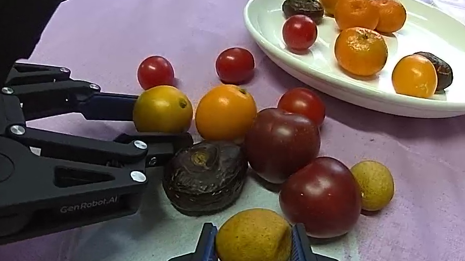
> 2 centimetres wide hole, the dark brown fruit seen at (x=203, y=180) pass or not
No
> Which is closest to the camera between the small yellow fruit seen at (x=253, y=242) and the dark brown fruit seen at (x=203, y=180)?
The small yellow fruit
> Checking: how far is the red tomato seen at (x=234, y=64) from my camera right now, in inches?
9.0 inches
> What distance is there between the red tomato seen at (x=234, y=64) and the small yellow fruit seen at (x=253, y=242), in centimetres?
15.9 centimetres
